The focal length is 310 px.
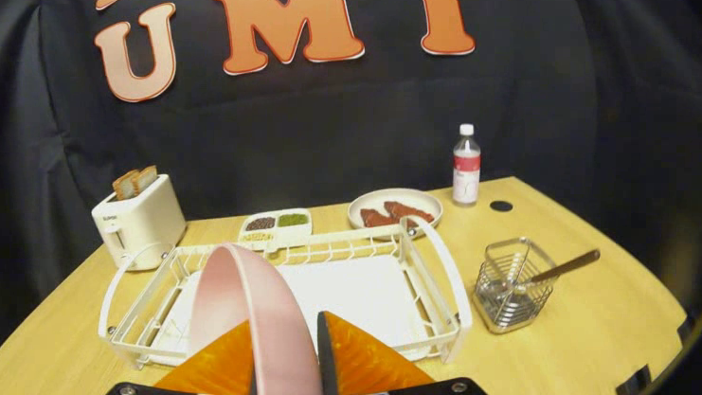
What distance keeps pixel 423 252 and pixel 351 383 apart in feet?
1.491

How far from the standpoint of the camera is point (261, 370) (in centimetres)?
8.4

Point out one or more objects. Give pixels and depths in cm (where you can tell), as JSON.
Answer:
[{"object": "small wire basket", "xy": [510, 298]}, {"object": "white wire dish rack", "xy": [434, 260]}, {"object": "small white divided dish", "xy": [276, 223], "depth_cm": 65.9}, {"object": "pink plate", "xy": [268, 346], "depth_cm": 9.5}, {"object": "light wooden table", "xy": [585, 346]}, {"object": "upright clear bottle", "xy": [466, 166]}]

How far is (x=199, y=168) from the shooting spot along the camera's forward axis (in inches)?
29.64

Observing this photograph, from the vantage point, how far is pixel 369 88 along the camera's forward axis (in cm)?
70.5

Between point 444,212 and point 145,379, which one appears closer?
point 145,379

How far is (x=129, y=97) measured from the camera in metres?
0.635

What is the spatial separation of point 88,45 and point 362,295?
3.269 feet

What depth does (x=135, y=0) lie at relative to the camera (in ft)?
1.663

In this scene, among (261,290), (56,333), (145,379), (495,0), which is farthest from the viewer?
(495,0)

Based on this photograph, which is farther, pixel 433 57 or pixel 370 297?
pixel 433 57

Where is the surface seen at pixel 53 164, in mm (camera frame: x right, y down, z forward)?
(-855, -106, 588)

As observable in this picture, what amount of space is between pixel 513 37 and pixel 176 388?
0.976 m

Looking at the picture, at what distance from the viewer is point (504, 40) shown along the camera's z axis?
0.669 m

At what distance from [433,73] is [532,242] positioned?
0.551 metres

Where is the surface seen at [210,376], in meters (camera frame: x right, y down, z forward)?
(-0.044, 0.072, 0.082)

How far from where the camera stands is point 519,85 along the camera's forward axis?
726 millimetres

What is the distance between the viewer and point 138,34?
55.9 cm
